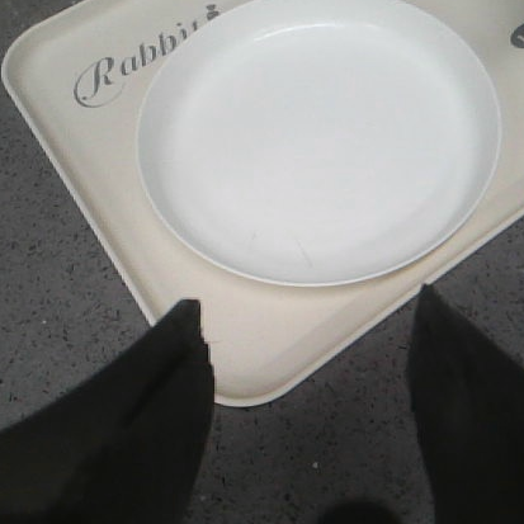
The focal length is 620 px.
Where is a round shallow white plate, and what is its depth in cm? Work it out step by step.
Position in the image: (319, 135)
Opposite edges: (138, 137), (499, 137)
Size in pixels = 499 - 138 = 361 px
Actual size ≈ 18.2 cm
Distance = focal length * actual size / size in pixels = 620 * 18.2 / 361 = 31.3 cm
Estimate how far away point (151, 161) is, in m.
0.316
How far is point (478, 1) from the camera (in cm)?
37.0
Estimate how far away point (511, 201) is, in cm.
30.5
